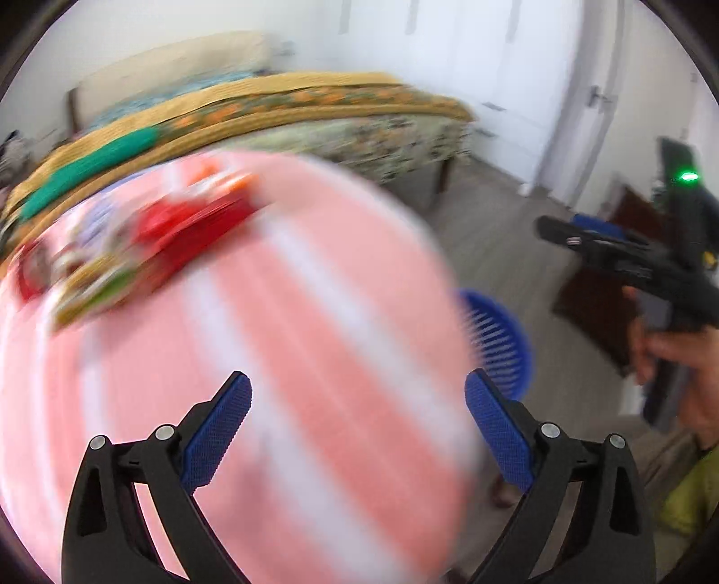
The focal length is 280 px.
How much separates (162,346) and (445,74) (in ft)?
7.231

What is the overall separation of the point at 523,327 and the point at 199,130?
105.8cm

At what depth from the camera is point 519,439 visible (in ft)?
0.208

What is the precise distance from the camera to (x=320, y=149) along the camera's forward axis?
625 mm

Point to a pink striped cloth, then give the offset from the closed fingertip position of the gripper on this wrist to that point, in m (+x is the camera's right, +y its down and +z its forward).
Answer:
(288, 360), offset (-0.041, -0.001, 0.024)

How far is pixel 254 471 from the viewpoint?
0.361 ft

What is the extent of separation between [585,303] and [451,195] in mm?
888

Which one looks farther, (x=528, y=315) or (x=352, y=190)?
(x=528, y=315)

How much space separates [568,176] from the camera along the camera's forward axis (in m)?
1.450

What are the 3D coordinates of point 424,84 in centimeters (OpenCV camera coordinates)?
(49.6, -163.4, 156.2)

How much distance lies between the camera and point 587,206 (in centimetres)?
145.1

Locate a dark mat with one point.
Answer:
(598, 288)

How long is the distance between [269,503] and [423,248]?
8.77 inches

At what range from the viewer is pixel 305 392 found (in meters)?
0.142

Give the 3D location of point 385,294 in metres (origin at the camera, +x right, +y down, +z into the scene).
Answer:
(0.019, -0.005, 0.196)

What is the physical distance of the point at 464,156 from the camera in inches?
46.07

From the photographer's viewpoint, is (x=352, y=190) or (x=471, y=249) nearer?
(x=352, y=190)

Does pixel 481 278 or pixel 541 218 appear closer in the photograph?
pixel 541 218

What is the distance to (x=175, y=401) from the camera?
0.413 feet
